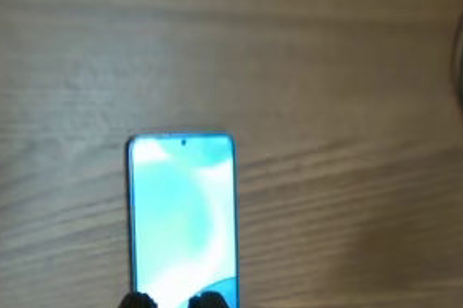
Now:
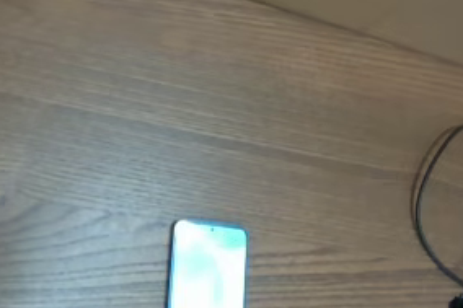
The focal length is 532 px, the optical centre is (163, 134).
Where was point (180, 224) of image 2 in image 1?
[137, 142]
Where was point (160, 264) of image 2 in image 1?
[116, 200]
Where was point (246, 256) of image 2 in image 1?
[234, 170]
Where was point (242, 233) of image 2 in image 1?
[225, 141]
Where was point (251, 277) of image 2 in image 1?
[244, 195]
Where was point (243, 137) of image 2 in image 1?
[217, 2]
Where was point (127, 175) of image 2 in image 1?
[51, 84]
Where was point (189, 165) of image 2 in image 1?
[142, 55]
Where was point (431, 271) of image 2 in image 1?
out of view
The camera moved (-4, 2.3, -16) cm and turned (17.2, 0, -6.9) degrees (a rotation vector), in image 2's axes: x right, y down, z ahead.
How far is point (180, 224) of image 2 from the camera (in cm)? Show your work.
Same point in image 1: (137, 142)
Lens distortion: small
Corrected for the turn = (137, 142) rotated by (-17.2, 0, 6.9) degrees = (125, 304)
Disparity in y = 304 - 224 = 80 px
Pixels from centre = 304 - 134 = 170 px
Depth = (focal length * move down - pixels from centre * move ahead) / disparity = (532 * 2.3 - 170 * (-16)) / 80 = (1223.6 - (-2720)) / 80 = 3943.6 / 80 = 49.3 cm
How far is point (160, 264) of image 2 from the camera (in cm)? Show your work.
Same point in image 1: (116, 200)
Lens distortion: small
Corrected for the turn = (116, 200) rotated by (-17.2, 0, 6.9) degrees = (93, 366)
Disparity in y = 366 - 264 = 102 px
Pixels from centre = 366 - 134 = 232 px
Depth = (focal length * move down - pixels from centre * move ahead) / disparity = (532 * 2.3 - 232 * (-16)) / 102 = (1223.6 - (-3712)) / 102 = 4935.6 / 102 = 48.4 cm
